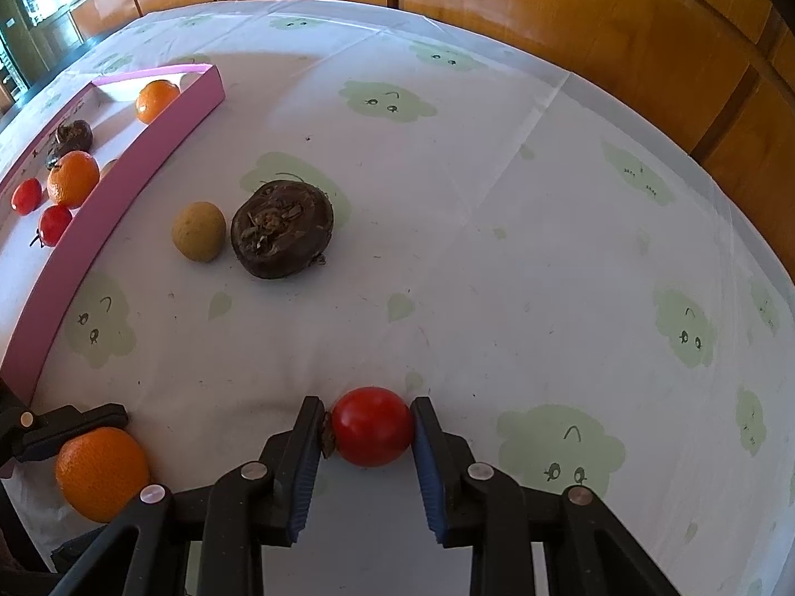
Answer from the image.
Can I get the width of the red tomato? about 2.6 cm
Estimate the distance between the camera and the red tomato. about 10.3 cm
